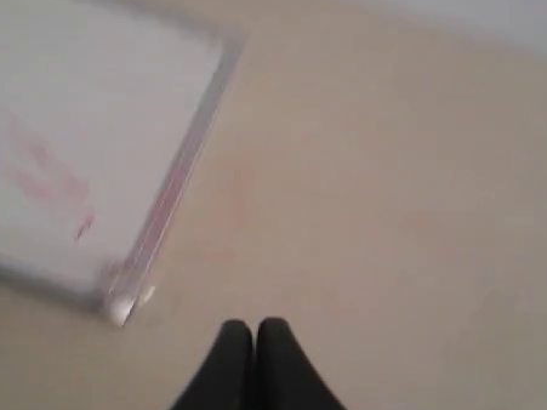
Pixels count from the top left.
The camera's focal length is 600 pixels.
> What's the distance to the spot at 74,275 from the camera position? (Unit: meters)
0.432 m
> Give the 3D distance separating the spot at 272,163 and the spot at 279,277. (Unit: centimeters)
9.9 cm
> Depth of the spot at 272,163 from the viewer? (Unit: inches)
19.4 in
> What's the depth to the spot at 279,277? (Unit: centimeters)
44.9 cm
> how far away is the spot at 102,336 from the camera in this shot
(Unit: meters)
0.417 m
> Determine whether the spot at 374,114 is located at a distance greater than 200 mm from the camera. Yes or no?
yes
